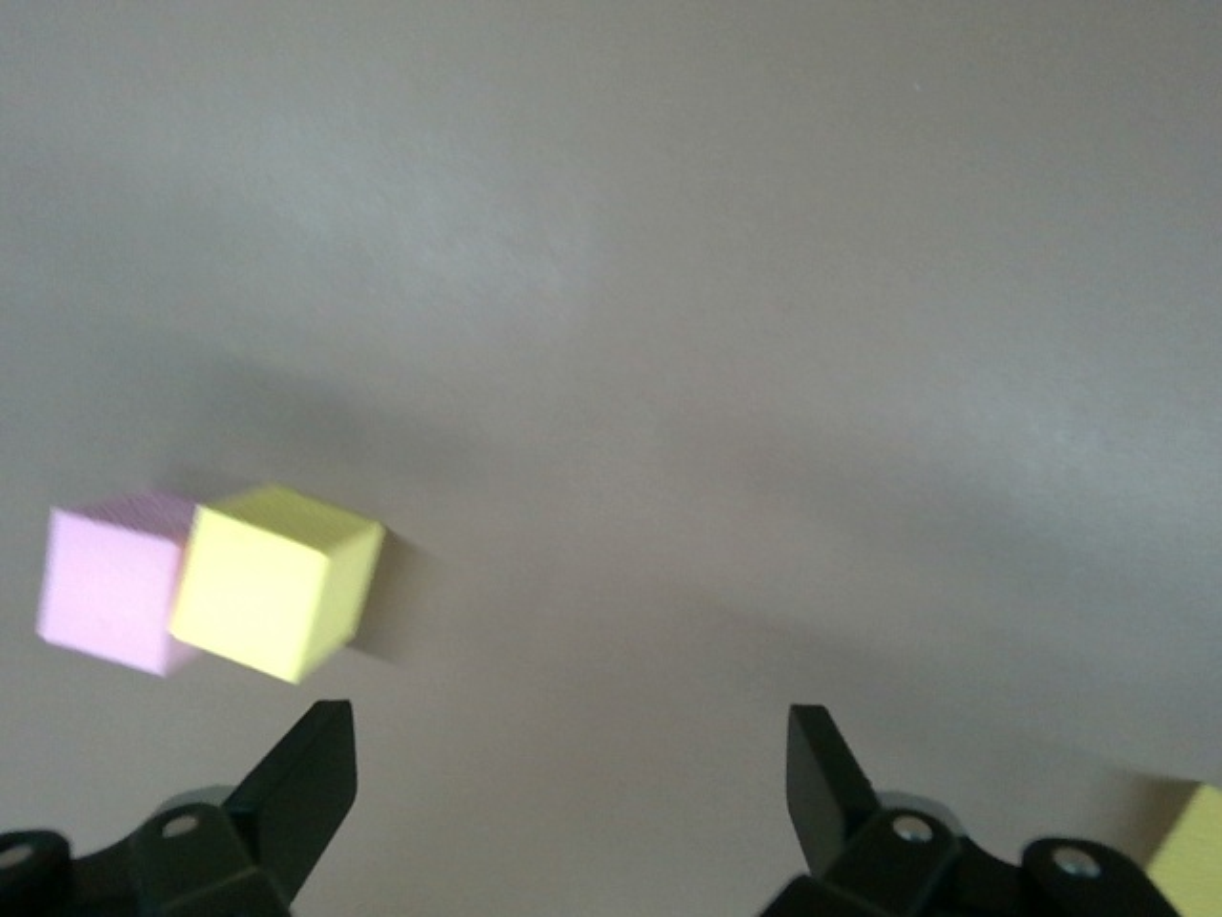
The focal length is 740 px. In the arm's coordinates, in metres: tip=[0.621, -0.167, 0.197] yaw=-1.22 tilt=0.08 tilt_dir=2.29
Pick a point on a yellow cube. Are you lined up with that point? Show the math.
Yellow cube: at (279, 581)
Going straight down, the gripper lands at: (627, 545)
Gap right in the image ~ -0.147 m
Gap up in the image ~ -0.003 m
Image right, in the arm's axes = (cos(yaw), sin(yaw)) = (cos(-1.22), sin(-1.22)) = (0.344, -0.939)
Image up, in the arm's axes = (-sin(yaw), cos(yaw)) = (0.939, 0.344)
Move = gap right * image right + gap up * image up = -0.147 * (0.344, -0.939) + (-0.003) * (0.939, 0.344) = (-0.053, 0.137) m
Target = tip + move = (0.621, -0.167) + (-0.053, 0.137) = (0.568, -0.030) m
Length of the move = sqrt((-0.053)**2 + 0.137**2) = 0.147 m
Lined up (within 0.02 m)? 0.147 >= 0.02, so no
